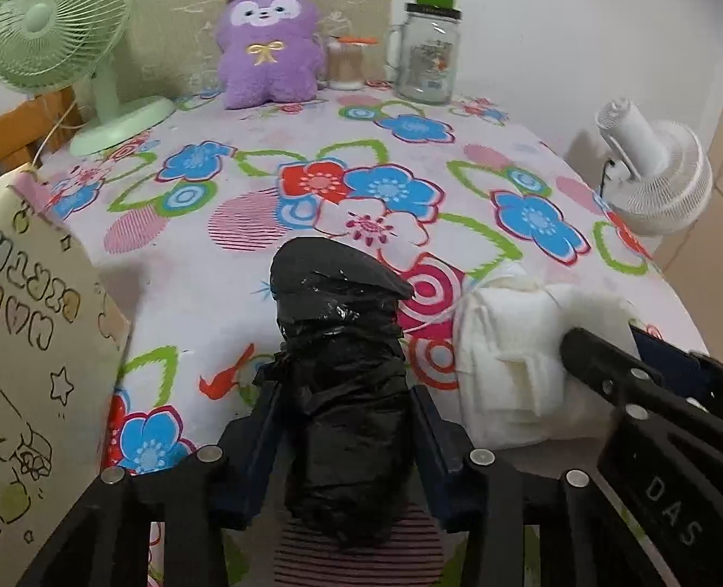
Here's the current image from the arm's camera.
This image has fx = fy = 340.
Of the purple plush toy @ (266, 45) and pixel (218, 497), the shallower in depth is pixel (218, 497).
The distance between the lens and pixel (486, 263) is 18.3 centimeters.
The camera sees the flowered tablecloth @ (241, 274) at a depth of 16.6 centimeters.
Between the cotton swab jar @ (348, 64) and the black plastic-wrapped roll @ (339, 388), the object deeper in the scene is the cotton swab jar.
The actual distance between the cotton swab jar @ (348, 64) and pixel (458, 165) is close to 26.3 centimeters.
